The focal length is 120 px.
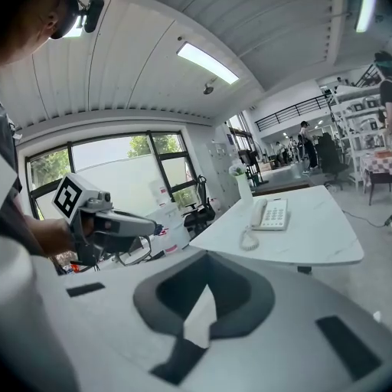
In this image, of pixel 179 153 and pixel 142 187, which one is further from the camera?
pixel 179 153

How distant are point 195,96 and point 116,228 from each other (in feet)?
10.125

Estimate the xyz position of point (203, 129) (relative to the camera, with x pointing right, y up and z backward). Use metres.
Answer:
(0.187, 2.067, -3.328)

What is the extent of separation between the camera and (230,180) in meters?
3.016

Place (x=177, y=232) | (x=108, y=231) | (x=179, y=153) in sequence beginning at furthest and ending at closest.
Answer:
(x=179, y=153), (x=177, y=232), (x=108, y=231)

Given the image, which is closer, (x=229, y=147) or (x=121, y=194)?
(x=121, y=194)

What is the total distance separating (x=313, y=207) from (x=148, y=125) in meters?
3.040

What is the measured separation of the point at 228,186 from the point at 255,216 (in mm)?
2518

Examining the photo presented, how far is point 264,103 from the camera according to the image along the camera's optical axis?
479.6cm

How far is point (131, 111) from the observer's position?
1.927 meters

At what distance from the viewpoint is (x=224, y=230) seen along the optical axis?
60.8 centimetres

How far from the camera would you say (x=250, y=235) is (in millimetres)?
453

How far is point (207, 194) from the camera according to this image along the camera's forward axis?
322.8 cm

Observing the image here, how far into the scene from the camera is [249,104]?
2.448 m

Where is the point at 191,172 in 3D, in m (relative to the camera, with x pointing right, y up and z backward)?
(-0.127, 0.665, -3.277)

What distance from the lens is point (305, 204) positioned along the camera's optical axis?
455mm

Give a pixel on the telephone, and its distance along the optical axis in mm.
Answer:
[276, 214], 450 mm

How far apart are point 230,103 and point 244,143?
2432 mm
